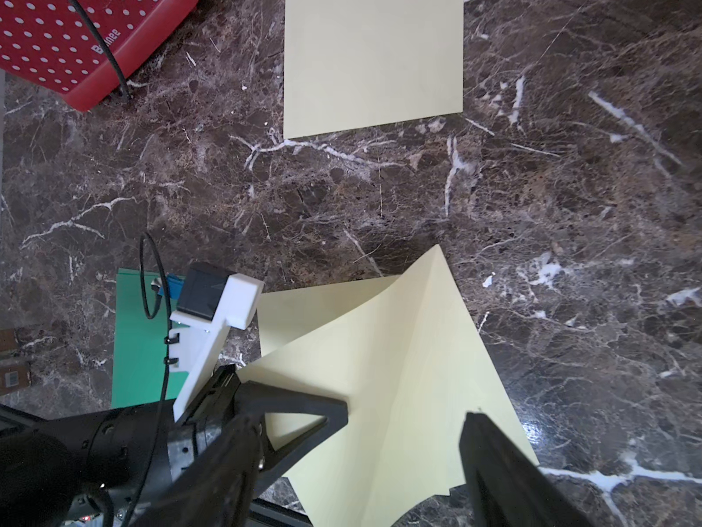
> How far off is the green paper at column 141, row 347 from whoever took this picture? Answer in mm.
429 millimetres
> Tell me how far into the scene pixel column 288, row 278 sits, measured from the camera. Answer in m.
0.342 metres
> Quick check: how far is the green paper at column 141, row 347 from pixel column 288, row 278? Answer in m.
0.261 metres
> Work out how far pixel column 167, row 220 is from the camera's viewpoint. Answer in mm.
413 millimetres
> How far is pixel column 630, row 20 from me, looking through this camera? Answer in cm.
22.8 centimetres
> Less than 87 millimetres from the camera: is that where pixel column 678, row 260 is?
No
